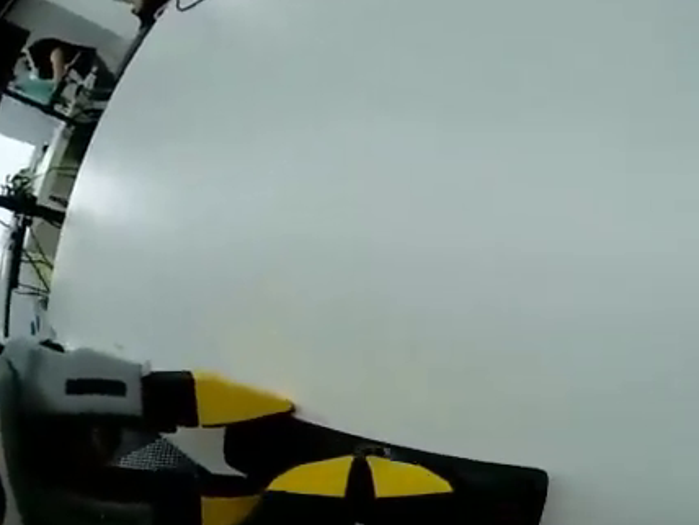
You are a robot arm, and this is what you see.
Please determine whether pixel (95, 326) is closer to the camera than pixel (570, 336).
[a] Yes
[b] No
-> b
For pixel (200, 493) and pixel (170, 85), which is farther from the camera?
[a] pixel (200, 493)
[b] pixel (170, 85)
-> b
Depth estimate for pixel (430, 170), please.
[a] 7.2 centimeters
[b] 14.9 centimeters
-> b
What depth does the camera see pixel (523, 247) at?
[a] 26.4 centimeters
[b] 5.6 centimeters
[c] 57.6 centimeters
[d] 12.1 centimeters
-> d
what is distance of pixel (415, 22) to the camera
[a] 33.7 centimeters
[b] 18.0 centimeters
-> b
